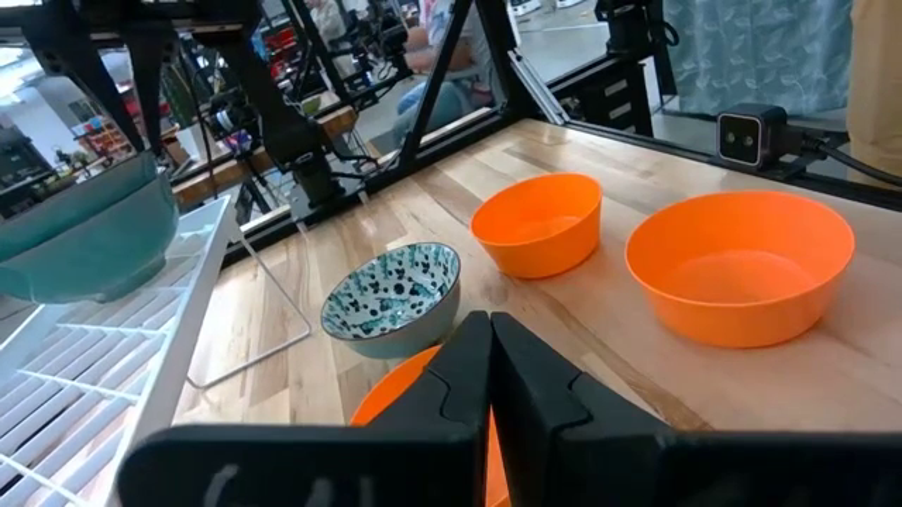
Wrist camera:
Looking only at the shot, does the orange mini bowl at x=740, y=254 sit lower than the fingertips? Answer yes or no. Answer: No.
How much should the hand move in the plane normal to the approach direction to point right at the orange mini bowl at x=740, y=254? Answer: It's 19.5 cm to the right and 5.4 cm down in the gripper's frame.
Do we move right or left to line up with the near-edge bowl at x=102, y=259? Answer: I'd say left.
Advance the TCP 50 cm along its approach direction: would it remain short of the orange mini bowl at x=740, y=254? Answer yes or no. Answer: No
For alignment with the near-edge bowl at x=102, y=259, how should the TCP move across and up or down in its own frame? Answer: Aligning the claw with the near-edge bowl at x=102, y=259 in the tool frame takes 21.2 cm to the left and 3.4 cm down.
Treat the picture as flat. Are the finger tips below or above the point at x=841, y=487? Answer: In the picture, the finger tips are above the point at x=841, y=487.
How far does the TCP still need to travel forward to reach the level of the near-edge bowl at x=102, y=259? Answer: Something like 14.5 cm.
